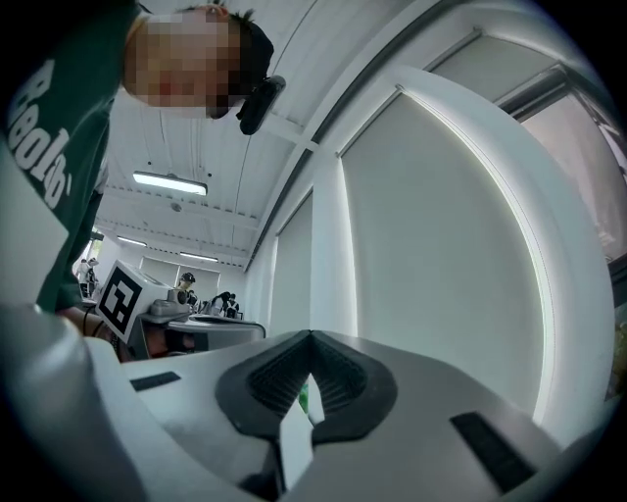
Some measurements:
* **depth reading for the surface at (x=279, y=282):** 2.0m
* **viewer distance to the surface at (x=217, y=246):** 3.7m
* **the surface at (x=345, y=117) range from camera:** 0.9m
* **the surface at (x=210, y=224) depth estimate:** 2.7m
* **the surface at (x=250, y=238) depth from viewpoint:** 3.4m
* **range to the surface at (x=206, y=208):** 2.2m
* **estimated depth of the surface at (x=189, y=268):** 4.3m
